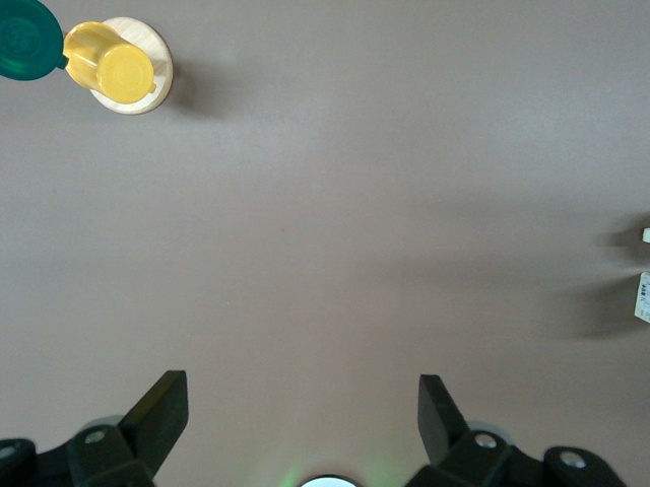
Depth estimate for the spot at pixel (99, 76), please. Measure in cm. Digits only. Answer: 42.4
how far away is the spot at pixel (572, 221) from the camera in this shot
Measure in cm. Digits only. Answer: 58.6
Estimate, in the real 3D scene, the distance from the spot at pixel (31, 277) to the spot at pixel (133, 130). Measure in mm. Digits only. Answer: 314
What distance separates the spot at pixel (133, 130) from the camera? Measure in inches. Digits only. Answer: 23.5
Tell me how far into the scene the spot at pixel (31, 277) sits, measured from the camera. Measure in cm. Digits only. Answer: 66.0
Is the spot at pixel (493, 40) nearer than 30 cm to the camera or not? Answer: No.
